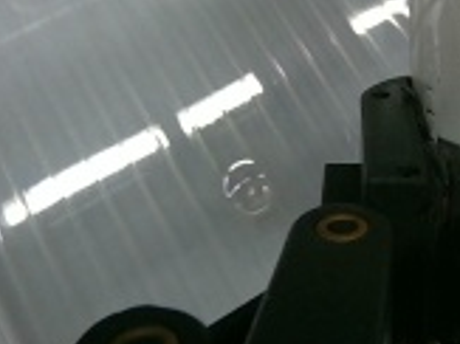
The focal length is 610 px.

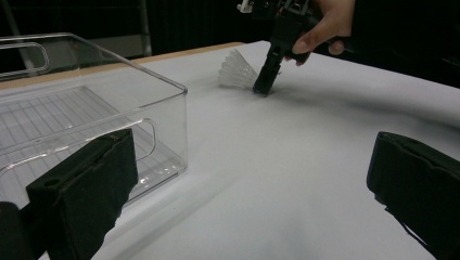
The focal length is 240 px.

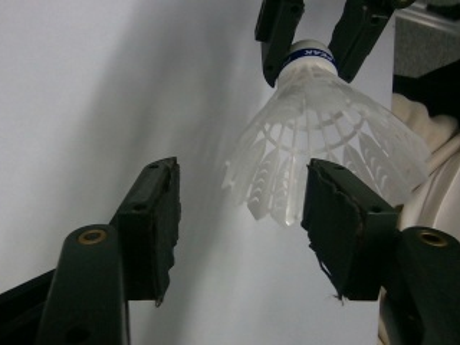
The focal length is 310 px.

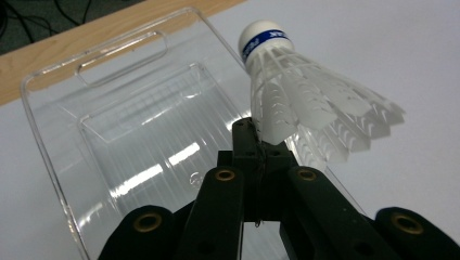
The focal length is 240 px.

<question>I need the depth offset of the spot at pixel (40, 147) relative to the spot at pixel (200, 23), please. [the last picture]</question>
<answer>approx. -7.3 centimeters</answer>
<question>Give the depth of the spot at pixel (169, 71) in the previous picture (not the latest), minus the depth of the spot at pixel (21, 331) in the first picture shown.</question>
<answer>4.9 centimeters</answer>
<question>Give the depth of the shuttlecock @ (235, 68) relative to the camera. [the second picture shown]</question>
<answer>approx. 37.3 centimeters</answer>
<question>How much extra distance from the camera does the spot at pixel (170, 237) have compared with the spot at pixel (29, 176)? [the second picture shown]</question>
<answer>approx. 4.2 centimeters</answer>
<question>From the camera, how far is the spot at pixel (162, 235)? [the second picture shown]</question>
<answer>approx. 16.1 centimeters</answer>
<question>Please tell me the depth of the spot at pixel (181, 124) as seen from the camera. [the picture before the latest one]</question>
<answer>approx. 22.4 centimeters</answer>
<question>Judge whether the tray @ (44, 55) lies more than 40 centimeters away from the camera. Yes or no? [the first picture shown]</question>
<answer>no</answer>
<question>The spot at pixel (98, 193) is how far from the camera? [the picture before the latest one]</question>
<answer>approx. 20.0 centimeters</answer>
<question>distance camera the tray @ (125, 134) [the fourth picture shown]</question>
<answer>approx. 24.6 centimeters</answer>
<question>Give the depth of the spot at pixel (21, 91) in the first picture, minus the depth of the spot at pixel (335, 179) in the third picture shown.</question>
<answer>11.5 centimeters</answer>
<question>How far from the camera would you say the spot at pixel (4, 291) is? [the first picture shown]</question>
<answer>approx. 19.0 centimeters</answer>
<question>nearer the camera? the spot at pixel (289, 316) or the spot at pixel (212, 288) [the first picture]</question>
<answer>the spot at pixel (289, 316)</answer>
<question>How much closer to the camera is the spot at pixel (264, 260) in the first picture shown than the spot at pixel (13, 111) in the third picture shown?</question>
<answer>2.8 centimeters</answer>
